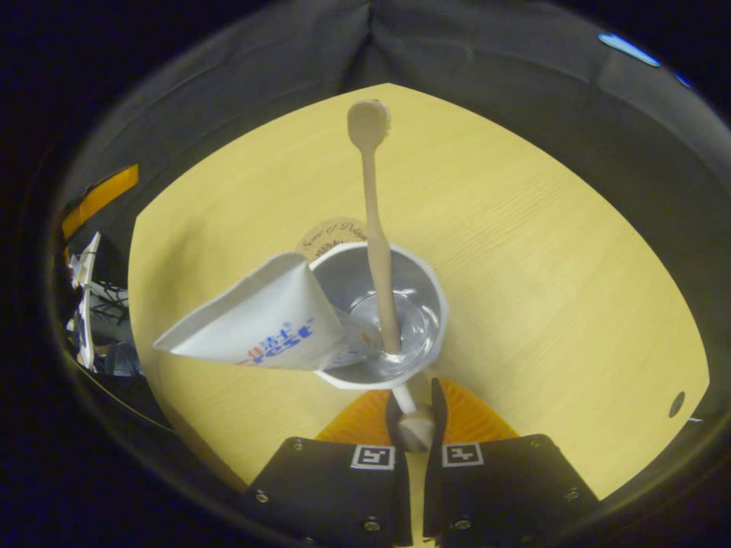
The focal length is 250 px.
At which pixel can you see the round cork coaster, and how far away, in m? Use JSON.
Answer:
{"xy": [327, 232], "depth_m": 0.280}

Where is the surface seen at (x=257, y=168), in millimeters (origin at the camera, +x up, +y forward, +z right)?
(212, 375, -206)

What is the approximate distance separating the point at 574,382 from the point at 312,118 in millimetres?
680

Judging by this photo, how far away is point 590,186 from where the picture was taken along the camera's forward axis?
0.267 meters

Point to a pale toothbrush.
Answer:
(377, 228)

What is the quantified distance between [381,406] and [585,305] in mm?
257

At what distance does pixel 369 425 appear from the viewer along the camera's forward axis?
0.289 ft

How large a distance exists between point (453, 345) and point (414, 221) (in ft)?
0.522

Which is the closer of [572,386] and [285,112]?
[572,386]

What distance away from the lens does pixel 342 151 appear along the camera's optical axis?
0.350 metres

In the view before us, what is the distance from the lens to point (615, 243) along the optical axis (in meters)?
0.210

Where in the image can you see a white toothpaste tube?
(261, 320)

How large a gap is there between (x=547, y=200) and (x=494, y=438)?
342 mm

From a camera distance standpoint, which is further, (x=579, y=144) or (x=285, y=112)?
(x=285, y=112)

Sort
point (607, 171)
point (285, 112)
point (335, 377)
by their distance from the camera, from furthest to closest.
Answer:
point (285, 112)
point (607, 171)
point (335, 377)

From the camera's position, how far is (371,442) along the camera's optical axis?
0.242 ft

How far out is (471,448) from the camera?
0.190 ft

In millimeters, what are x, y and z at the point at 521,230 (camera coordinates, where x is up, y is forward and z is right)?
(61, 244, 184)

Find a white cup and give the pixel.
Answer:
(426, 278)

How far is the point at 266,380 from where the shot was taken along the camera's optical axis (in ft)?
0.731

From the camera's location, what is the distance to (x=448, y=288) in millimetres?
230
